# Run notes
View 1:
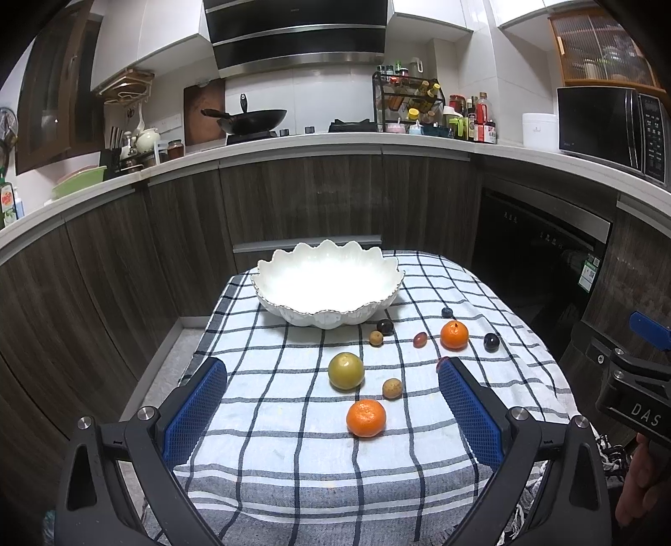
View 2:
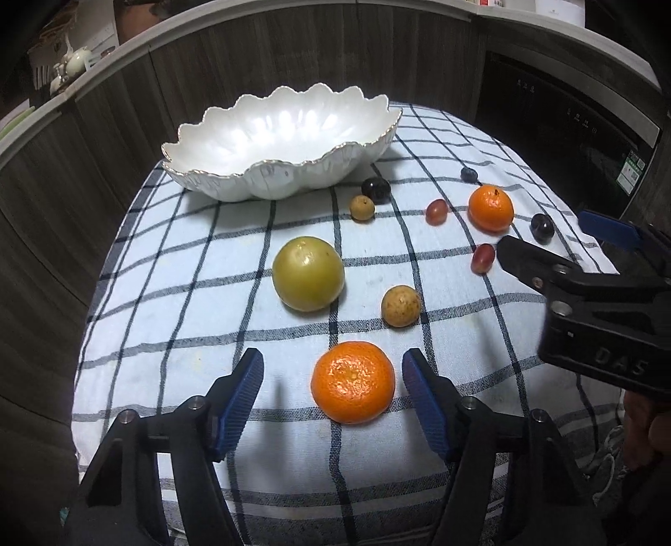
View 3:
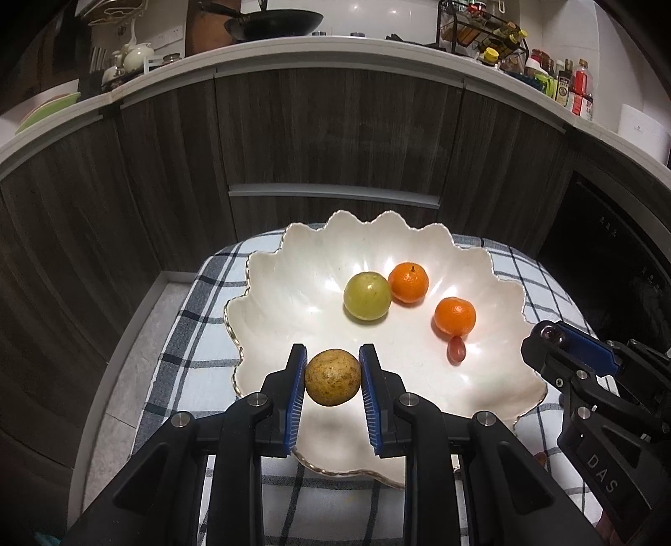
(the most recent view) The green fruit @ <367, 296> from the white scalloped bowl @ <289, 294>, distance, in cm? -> 7.7 cm
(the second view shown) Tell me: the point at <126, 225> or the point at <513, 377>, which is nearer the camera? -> the point at <513, 377>
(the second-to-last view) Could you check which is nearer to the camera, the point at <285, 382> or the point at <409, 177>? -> the point at <285, 382>
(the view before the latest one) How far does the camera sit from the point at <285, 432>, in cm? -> 13.2 cm
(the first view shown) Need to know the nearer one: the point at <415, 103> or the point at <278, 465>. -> the point at <278, 465>
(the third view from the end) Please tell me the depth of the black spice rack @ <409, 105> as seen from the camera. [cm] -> 104.1 cm
